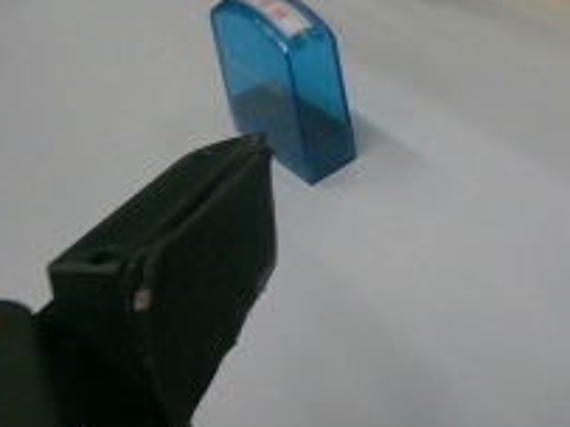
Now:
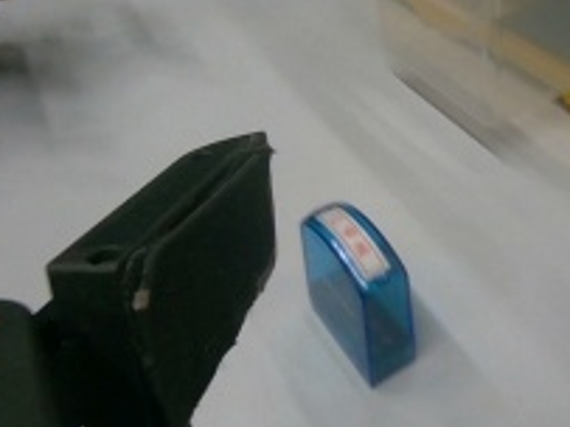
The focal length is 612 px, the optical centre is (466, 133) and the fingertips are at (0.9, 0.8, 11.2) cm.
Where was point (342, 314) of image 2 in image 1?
[274, 119]
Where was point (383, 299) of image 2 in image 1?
[309, 69]
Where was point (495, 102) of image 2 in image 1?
out of view
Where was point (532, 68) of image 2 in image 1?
out of view
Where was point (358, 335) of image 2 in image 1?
[291, 136]
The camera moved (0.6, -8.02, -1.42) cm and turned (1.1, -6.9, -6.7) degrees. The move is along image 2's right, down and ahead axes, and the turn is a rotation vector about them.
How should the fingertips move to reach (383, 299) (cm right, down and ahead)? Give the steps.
In image 1: (309, 69)
Lens distortion: small
Corrected for the turn = (309, 69) rotated by (-1.1, 6.9, 6.7) degrees = (393, 69)
Parallax in y = 69 - 299 = -230 px
Pixels from centre = 69 - 133 = -64 px
Depth = (focal length * move down - pixels from centre * move ahead) / parallax = (612 * (-8.02) - (-64) * (-1.42)) / (-230) = (-4908.24 - 90.88) / (-230) = -4999.12 / (-230) = 21.7 cm
Right of the camera = (x - centre x) * depth / focal length = (383 - 466) * 21.7 / 612 = -2.9 cm
Down from the camera = (y - centre y) * depth / focal length = (299 - 133) * 21.7 / 612 = 5.9 cm
Offset = (right, down, depth) - fingertips = (-2.9, 5.9, 21.7) - (0.9, 0.8, 11.2) = (-3.8, 5.1, 10.5) cm
Would the fingertips close on that exact spot? no
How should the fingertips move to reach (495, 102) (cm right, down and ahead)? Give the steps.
In image 1: out of view, so can't triangulate
Depth ≈ 32.5 cm
Right of the camera = (x - centre x) * depth / focal length = (495 - 466) * 32.5 / 612 = 1.5 cm
Down from the camera = (y - centre y) * depth / focal length = (102 - 133) * 32.5 / 612 = -1.6 cm
Offset = (right, down, depth) - fingertips = (1.5, -1.6, 32.5) - (0.9, 0.8, 11.2) = (0.6, -2.4, 21.3) cm
Would the fingertips close on that exact spot? no
